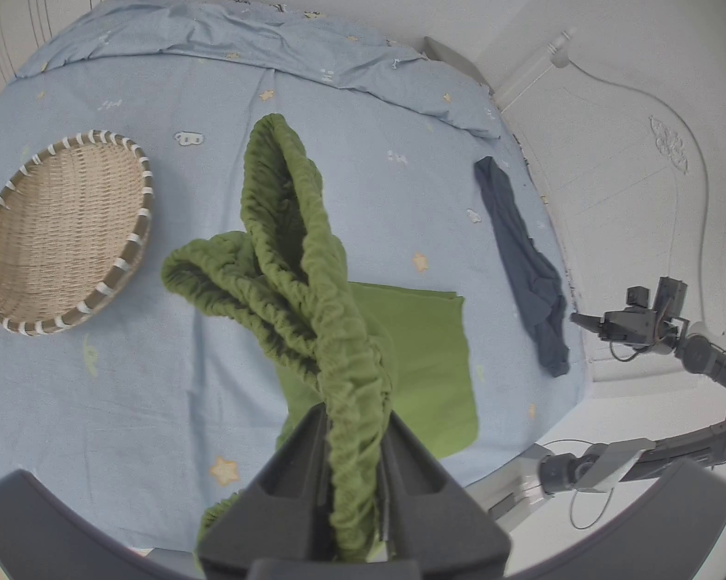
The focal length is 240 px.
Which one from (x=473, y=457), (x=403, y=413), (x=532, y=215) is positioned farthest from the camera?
(x=532, y=215)

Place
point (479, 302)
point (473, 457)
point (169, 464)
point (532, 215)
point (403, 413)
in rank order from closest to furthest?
1. point (169, 464)
2. point (403, 413)
3. point (473, 457)
4. point (479, 302)
5. point (532, 215)

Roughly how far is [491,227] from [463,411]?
0.439 m

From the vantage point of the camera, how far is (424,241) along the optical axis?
43.7 centimetres

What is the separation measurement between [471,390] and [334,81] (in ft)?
2.386

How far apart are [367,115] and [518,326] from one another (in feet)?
1.993

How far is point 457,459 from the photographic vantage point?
352mm

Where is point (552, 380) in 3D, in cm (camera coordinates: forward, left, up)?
(53.0, -51.5, -24.8)

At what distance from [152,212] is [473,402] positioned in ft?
1.921

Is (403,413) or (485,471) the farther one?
(485,471)

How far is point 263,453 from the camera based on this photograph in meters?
0.242

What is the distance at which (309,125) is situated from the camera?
398 millimetres

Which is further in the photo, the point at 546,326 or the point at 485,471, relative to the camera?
the point at 546,326

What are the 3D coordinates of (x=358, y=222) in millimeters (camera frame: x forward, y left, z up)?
(384, 7, 110)

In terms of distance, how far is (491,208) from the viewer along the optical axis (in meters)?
0.572

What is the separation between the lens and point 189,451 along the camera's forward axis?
0.672ft

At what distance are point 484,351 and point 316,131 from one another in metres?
0.536

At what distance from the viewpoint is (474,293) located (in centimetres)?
46.2

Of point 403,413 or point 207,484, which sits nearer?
point 207,484

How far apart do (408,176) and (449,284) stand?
240mm

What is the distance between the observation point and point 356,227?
14.97 inches

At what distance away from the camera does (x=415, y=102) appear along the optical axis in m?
0.554

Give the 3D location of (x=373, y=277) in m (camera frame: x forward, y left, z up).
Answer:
(0.369, -0.016, 0.019)
